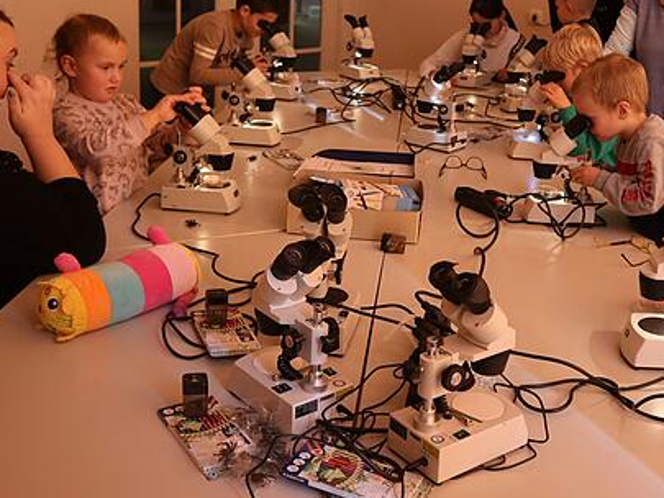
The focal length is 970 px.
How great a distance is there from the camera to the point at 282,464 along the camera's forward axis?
4.70 ft

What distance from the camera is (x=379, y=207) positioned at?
2.31 meters

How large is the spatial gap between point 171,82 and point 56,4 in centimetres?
90

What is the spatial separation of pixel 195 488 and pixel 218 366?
362mm

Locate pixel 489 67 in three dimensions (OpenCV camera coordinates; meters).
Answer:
(0.72, -0.83, 4.39)

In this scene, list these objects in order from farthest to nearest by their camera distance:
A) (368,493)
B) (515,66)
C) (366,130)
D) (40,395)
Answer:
(515,66) > (366,130) > (40,395) > (368,493)

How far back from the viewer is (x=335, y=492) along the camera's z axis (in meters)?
1.36

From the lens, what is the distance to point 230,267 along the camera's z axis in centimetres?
214

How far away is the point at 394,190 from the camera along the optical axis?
7.89 feet

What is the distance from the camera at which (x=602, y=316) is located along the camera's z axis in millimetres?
1950

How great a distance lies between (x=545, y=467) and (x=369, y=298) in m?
0.65

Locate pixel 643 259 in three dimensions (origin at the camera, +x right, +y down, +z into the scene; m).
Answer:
(0.74, 0.03, 2.28)

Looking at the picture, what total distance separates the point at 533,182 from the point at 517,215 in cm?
28

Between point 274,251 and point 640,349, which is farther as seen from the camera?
point 274,251

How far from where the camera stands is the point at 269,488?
139 cm

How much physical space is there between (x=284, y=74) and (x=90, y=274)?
2.17 meters

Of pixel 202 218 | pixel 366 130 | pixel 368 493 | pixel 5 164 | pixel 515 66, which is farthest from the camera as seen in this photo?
pixel 515 66

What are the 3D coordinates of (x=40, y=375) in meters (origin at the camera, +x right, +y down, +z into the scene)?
(-0.48, 0.21, 1.67)

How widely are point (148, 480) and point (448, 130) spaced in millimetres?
2071

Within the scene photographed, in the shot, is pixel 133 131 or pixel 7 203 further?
pixel 133 131

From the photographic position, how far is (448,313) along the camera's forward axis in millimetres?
1529

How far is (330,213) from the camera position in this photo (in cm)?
180

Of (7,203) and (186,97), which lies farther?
(186,97)
